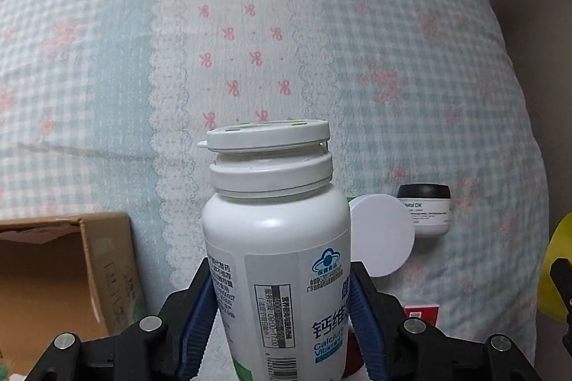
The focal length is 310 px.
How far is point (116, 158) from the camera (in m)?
0.258
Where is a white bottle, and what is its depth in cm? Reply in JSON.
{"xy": [274, 219], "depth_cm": 8.3}
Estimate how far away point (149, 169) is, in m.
0.267
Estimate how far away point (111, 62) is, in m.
0.258
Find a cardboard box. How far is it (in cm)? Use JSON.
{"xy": [41, 288], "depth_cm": 23.2}
